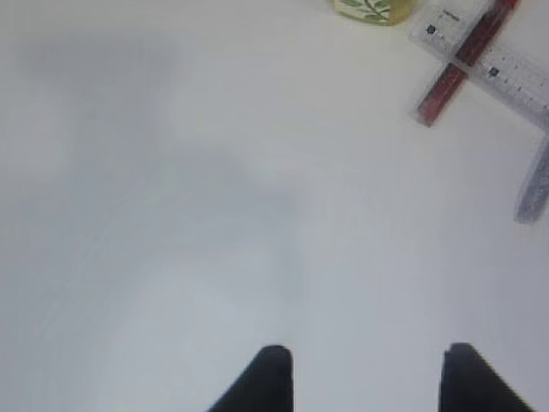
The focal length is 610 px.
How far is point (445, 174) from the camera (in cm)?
40.4
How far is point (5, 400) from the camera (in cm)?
39.5
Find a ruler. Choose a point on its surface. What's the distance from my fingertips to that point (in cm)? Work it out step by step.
Where the fingertips would meet: pixel (366, 387), depth ≈ 12.0 cm
Ruler: pixel (521, 85), depth ≈ 40.8 cm
Forward = object depth − fingertip depth = 40.8 − 12.0 = 28.8 cm
Right of the fingertips ≈ 10.8 cm
Down from the fingertips ≈ -12.6 cm
Distance = √(forward² + right² + down²) = √(28.8² + 10.8² + (-12.6)²) = 33.2 cm
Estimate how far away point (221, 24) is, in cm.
42.3
